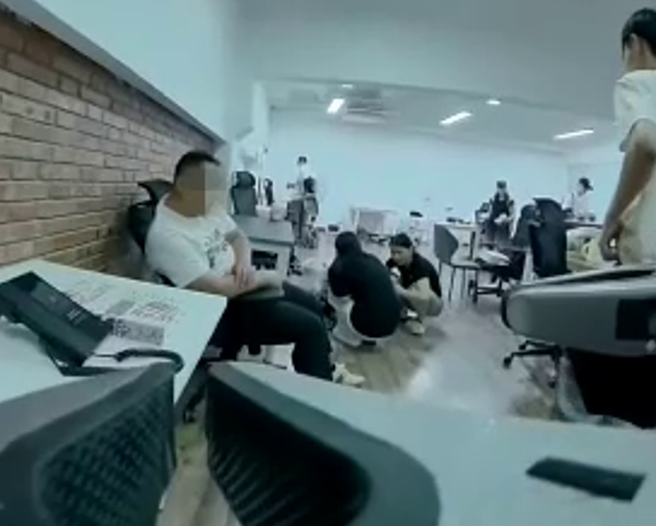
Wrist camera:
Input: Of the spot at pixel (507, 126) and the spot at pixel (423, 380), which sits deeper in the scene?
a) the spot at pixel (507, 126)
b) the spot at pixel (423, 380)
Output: a)
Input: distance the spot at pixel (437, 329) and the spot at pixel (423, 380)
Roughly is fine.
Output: 4 ft.
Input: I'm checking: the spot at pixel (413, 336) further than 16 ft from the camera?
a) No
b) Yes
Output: a)
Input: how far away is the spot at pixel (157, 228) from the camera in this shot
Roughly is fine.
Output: 4 ft.
